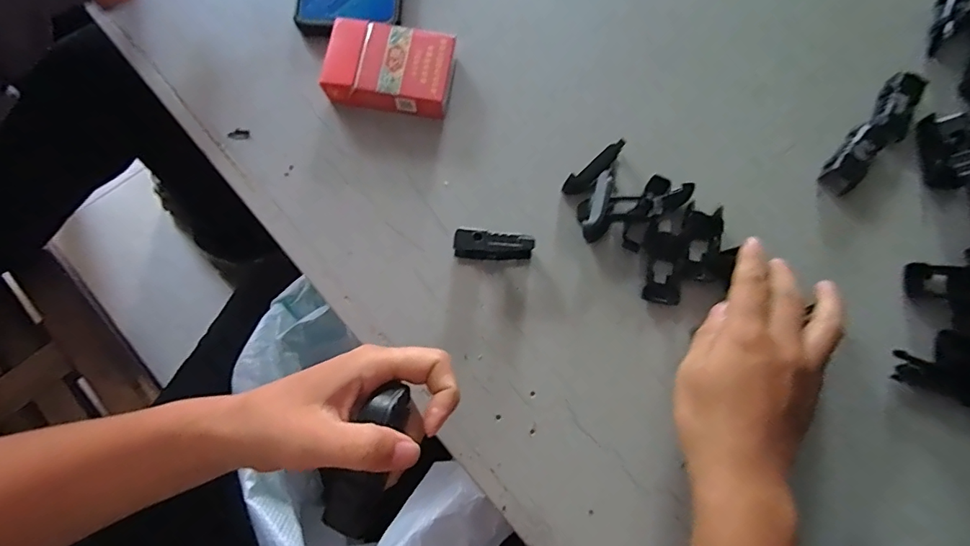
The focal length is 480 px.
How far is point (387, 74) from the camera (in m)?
0.337
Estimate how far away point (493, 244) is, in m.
0.315
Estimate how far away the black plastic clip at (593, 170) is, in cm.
34.0
